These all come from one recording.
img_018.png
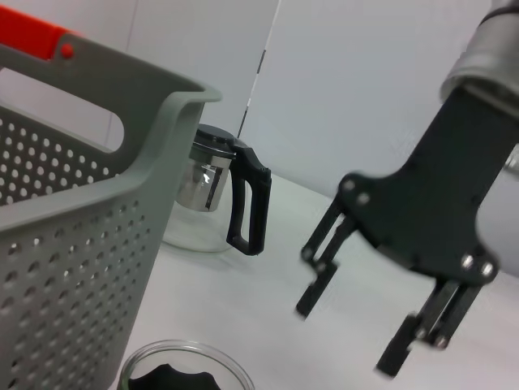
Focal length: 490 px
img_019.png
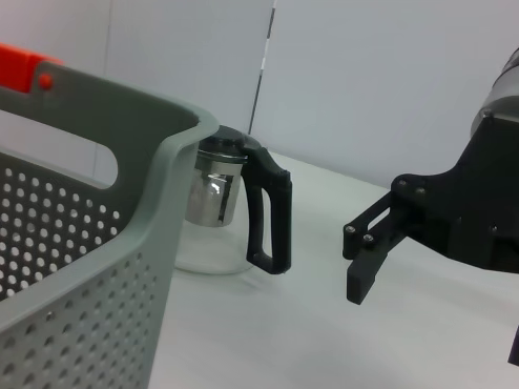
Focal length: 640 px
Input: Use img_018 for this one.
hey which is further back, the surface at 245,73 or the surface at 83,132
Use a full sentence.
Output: Given the surface at 245,73 and the surface at 83,132, the farther one from the lens is the surface at 245,73.
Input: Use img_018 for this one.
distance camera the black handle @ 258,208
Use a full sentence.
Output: The estimated depth of the black handle @ 258,208 from the camera is 48.8 cm.
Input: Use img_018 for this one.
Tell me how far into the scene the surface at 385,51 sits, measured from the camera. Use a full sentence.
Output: By my estimate, the surface at 385,51 is 82.0 cm from the camera.
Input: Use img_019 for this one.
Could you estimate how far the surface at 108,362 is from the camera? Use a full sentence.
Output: From the lens, the surface at 108,362 is about 28.1 cm away.
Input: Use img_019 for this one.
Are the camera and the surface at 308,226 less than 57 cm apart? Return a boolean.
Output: False
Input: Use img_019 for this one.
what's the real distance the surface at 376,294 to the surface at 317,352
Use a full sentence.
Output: A string stretched from the surface at 376,294 to the surface at 317,352 would measure 13.1 cm.
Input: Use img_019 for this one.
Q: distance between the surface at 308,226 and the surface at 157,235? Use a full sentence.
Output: In the real scene, the surface at 308,226 and the surface at 157,235 are separated by 44.6 cm, point to point.
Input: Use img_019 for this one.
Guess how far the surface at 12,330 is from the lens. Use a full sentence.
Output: Measured from the camera, the surface at 12,330 is 20.3 cm away.
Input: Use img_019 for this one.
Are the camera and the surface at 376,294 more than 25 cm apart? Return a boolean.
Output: True
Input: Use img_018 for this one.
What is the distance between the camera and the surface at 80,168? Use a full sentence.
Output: The surface at 80,168 has a depth from the camera of 32.5 cm.
